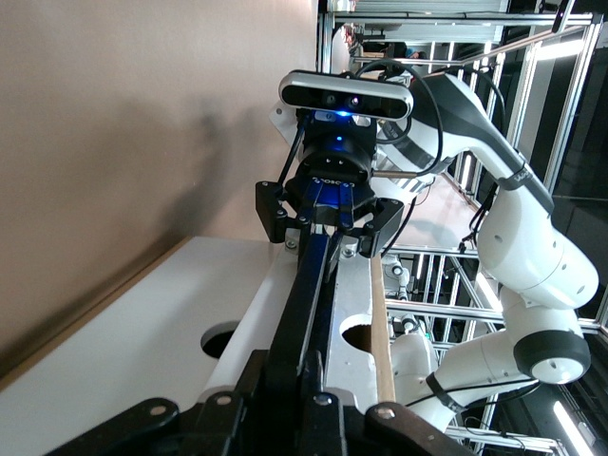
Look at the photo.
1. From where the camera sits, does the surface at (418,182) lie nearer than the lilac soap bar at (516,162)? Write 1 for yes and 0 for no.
I don't see a lilac soap bar.
2. Between the bar at (309,295) and the surface at (353,213), how much farther out is the latter?
The gap is 0.131 m.
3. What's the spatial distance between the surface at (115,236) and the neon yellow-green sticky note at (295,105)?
I can't see the neon yellow-green sticky note here.
